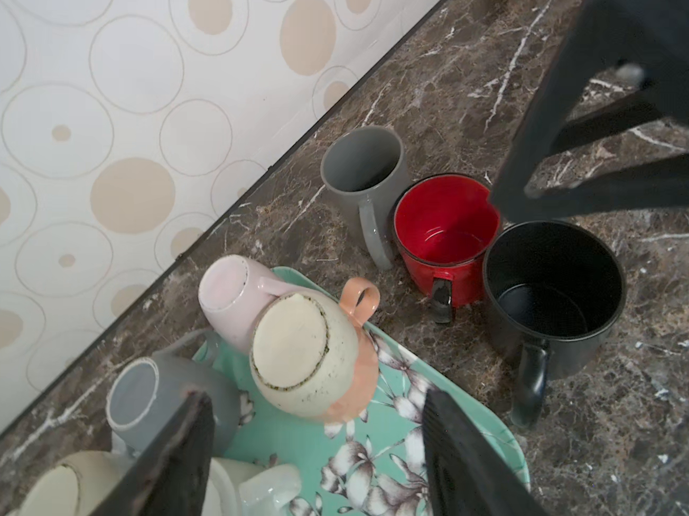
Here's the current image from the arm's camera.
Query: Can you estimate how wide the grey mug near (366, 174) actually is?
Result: Just about 2.5 inches.
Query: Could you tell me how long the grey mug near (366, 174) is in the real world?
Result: Roughly 5.3 inches.
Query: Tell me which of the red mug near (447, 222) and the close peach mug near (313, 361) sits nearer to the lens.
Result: the close peach mug
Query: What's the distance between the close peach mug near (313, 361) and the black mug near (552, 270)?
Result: The distance is about 8.1 inches.
